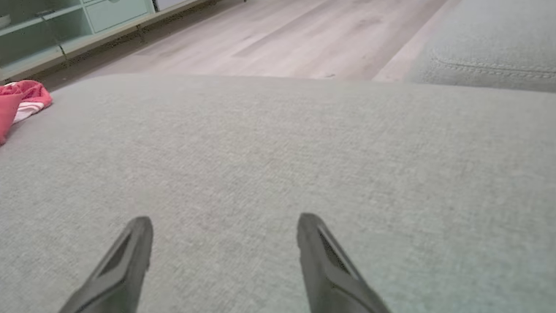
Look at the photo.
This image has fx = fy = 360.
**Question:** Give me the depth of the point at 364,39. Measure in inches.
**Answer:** Roughly 65.3 in

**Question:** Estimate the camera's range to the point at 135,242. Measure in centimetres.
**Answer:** Roughly 8.9 cm

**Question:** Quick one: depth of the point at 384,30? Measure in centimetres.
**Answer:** Roughly 172.0 cm

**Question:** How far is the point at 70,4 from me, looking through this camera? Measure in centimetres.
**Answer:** Roughly 181.9 cm

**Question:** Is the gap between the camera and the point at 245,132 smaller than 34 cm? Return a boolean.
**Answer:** True

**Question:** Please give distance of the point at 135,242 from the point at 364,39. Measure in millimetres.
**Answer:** Roughly 1696 mm

